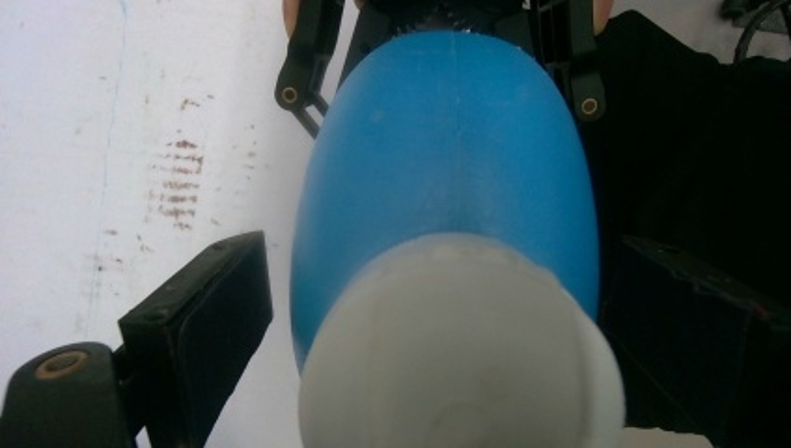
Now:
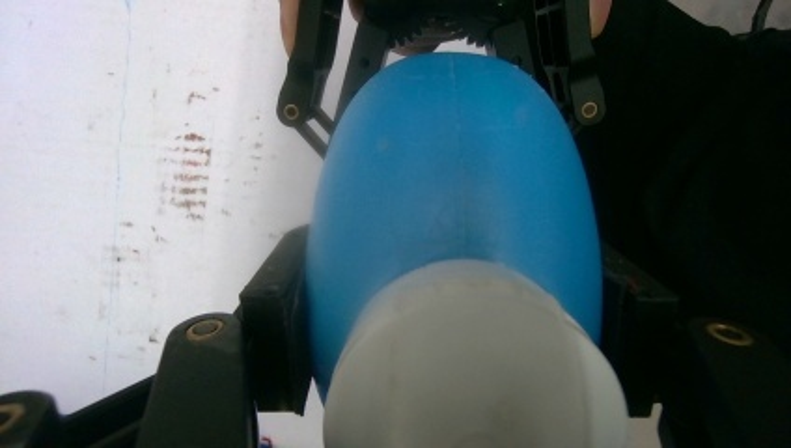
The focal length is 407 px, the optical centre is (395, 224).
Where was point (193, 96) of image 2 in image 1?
[186, 102]
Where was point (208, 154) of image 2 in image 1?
[199, 161]
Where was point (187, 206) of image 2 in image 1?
[175, 214]
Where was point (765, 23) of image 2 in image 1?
[747, 55]
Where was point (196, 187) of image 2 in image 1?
[186, 195]
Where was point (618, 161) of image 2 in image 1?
[613, 181]
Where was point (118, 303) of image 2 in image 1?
[97, 315]
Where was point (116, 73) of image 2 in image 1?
[108, 77]
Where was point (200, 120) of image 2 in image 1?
[193, 127]
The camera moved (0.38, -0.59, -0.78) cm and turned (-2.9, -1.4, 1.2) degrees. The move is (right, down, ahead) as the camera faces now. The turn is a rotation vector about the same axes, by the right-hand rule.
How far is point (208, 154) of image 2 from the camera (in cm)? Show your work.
Match in image 1: (199, 161)
Lens distortion: small
With the camera's turn undone = (199, 161) rotated by (2.9, 1.4, -1.2) degrees = (208, 145)
Shift in y = 145 − 154 = -9 px, too small to triangulate
Depth by eye ≈ 34.1 cm
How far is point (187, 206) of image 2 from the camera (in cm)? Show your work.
Match in image 1: (175, 214)
Lens distortion: small
With the camera's turn undone = (175, 214) rotated by (2.9, 1.4, -1.2) degrees = (187, 198)
Shift in y = 198 − 206 = -8 px, too small to triangulate
Depth by eye ≈ 34.5 cm
